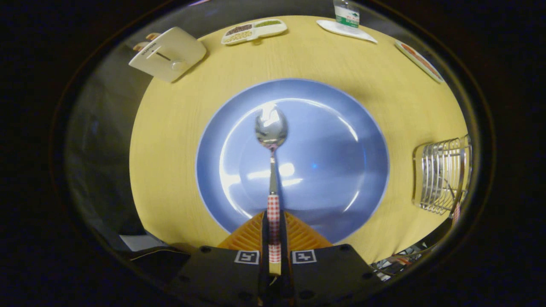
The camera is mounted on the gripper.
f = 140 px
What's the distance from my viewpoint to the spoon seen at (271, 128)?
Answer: About 6 inches.
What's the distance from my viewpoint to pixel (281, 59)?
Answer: About 7 inches.
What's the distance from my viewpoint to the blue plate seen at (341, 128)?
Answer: About 5 inches.
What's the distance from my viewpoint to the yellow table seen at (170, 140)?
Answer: About 8 inches.
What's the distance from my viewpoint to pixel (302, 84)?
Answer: About 5 inches.
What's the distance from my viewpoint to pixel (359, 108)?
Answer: About 5 inches.
